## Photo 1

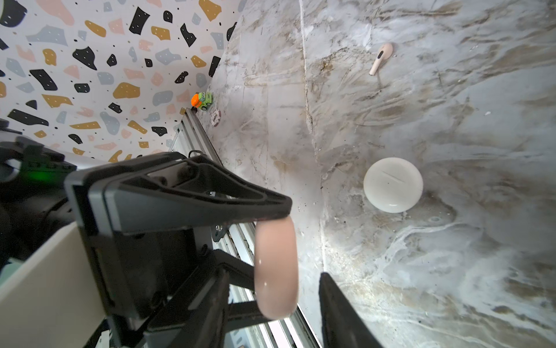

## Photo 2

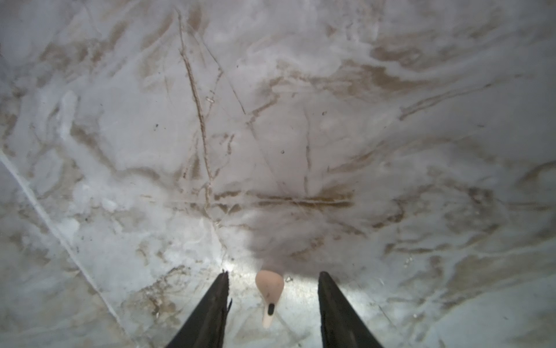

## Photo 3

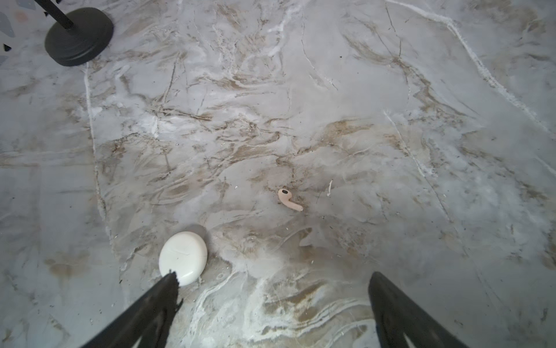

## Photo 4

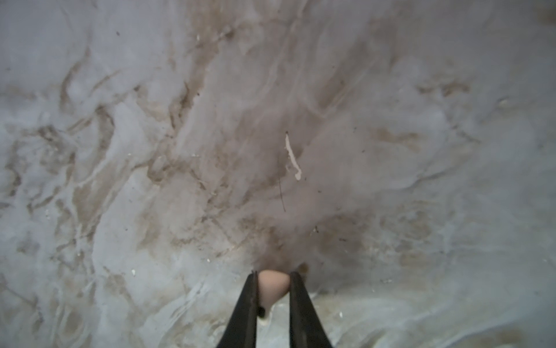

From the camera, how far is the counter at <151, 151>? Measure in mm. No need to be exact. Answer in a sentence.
From the lens, the counter at <151, 151> is about 92 mm away.
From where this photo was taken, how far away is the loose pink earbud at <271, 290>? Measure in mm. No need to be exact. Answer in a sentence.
The z-distance from the camera to the loose pink earbud at <271, 290> is 92 mm.
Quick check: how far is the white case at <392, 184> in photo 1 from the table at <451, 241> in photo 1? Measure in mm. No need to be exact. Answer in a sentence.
The Euclidean distance from the white case at <392, 184> in photo 1 to the table at <451, 241> in photo 1 measures 60 mm.
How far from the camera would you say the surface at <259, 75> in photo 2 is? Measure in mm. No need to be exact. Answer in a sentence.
From where the picture was taken, the surface at <259, 75> in photo 2 is about 108 mm away.
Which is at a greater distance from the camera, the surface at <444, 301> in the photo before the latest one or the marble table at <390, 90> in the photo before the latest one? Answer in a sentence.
Of the two, the surface at <444, 301> in the photo before the latest one and the marble table at <390, 90> in the photo before the latest one, the farther is the marble table at <390, 90> in the photo before the latest one.
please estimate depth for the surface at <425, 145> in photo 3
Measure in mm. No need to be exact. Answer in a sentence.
Measured from the camera, the surface at <425, 145> in photo 3 is 228 mm away.
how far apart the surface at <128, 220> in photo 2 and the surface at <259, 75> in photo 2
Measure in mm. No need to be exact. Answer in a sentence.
The straight-line distance between the surface at <128, 220> in photo 2 and the surface at <259, 75> in photo 2 is 119 mm.
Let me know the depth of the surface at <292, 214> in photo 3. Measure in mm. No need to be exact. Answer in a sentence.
The surface at <292, 214> in photo 3 lies at roughly 220 mm from the camera.
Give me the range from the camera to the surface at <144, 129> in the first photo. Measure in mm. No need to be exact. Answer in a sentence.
Judging by eye, the surface at <144, 129> in the first photo is 589 mm from the camera.
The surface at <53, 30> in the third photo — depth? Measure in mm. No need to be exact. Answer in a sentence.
The z-distance from the camera to the surface at <53, 30> in the third photo is 342 mm.
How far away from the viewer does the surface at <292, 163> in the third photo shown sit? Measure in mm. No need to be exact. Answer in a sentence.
The distance from the camera to the surface at <292, 163> in the third photo shown is 239 mm.
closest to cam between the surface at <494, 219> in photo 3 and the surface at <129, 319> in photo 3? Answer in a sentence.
Between the surface at <494, 219> in photo 3 and the surface at <129, 319> in photo 3, the lens is nearest to the surface at <129, 319> in photo 3.
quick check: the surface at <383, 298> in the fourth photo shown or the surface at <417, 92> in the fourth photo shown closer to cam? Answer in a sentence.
Between the surface at <383, 298> in the fourth photo shown and the surface at <417, 92> in the fourth photo shown, the lens is nearest to the surface at <417, 92> in the fourth photo shown.
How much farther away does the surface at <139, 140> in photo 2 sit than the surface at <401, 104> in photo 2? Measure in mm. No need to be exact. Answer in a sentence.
Compared with the surface at <401, 104> in photo 2, the surface at <139, 140> in photo 2 is farther from the lens by 24 mm.
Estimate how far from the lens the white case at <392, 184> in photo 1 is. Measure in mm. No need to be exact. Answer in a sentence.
The white case at <392, 184> in photo 1 sits 182 mm from the camera.
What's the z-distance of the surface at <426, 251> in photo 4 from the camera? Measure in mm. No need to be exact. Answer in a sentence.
The surface at <426, 251> in photo 4 sits 83 mm from the camera.
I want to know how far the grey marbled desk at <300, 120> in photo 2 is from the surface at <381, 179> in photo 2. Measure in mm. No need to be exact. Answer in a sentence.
The surface at <381, 179> in photo 2 lies at a distance from the grey marbled desk at <300, 120> in photo 2 of about 52 mm.
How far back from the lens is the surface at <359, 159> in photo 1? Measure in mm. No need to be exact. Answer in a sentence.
The depth of the surface at <359, 159> in photo 1 is 226 mm.
